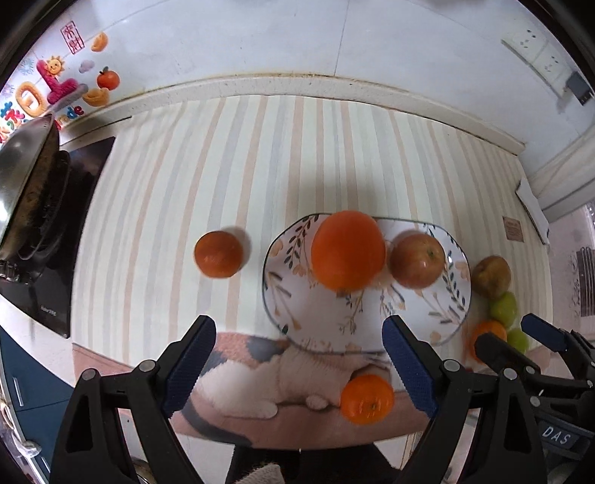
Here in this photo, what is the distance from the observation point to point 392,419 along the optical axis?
21.9 cm

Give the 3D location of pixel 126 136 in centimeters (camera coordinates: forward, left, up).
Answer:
(33.4, 34.0, 21.6)

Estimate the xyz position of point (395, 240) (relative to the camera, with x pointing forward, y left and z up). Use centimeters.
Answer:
(27.7, -12.4, 0.2)

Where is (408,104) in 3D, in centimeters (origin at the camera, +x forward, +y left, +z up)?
(35.6, -21.3, 26.9)

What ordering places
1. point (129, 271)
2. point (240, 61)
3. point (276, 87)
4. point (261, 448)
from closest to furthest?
point (261, 448), point (129, 271), point (240, 61), point (276, 87)

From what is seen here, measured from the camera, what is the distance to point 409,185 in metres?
0.319

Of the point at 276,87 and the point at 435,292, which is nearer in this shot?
the point at 435,292

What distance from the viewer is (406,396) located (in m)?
0.229

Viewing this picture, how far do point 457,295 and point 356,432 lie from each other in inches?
8.85

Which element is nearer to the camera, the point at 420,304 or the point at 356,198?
the point at 420,304

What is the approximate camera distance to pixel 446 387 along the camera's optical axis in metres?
0.056

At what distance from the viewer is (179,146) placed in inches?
12.78

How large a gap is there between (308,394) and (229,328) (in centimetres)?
12.3

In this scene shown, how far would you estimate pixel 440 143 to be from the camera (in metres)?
0.355

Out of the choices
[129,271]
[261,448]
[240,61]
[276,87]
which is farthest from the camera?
[276,87]

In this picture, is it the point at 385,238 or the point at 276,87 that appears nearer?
the point at 385,238

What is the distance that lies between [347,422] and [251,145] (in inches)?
16.05

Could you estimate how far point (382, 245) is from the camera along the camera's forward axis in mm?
214

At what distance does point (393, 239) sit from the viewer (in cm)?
27.7

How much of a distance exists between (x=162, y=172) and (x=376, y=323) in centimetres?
37.3

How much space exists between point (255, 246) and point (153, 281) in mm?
147

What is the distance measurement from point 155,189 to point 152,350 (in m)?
0.231

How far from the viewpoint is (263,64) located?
12.13 inches
